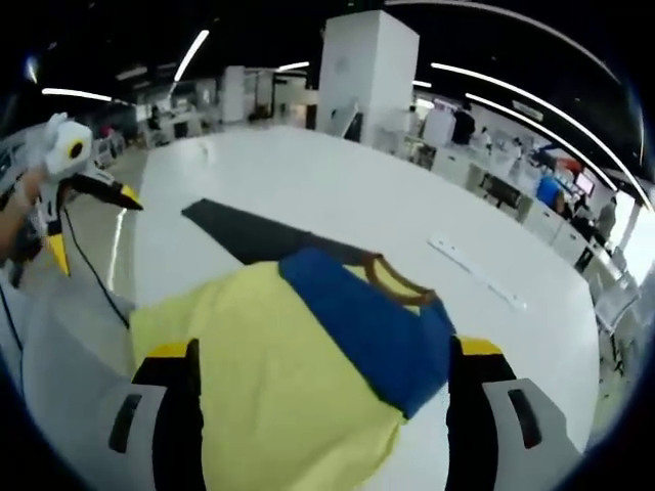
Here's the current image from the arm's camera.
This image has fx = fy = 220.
Depth estimate for the table seen at x=337, y=194, please. Answer in inches. Reply in plain English.

From where the picture was taken, the table seen at x=337, y=194 is about 23.6 inches away.

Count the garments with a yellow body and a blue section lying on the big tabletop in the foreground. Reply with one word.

One

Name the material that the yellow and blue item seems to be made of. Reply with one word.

Fabric

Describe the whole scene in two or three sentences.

A yellow and blue garment lies on a large white table, with a dark flat piece and a thin white strip also on the table. Black and grey gripper fingers with yellow markings are at the bottom, and another similar gripper is at the left. Behind the table is an open office-like room with white pillars, desks, people and bright linear ceiling lights.

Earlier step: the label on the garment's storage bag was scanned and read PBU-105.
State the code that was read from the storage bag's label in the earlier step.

The code was PBU-105.

